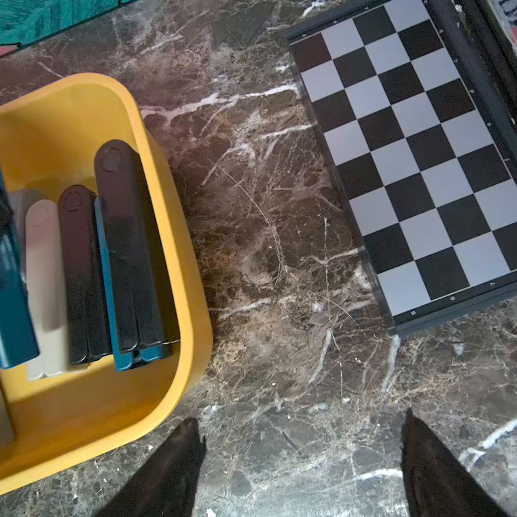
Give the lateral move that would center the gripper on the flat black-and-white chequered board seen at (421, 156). 8.9 centimeters to the right
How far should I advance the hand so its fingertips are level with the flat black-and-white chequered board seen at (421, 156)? roughly 16.3 centimeters
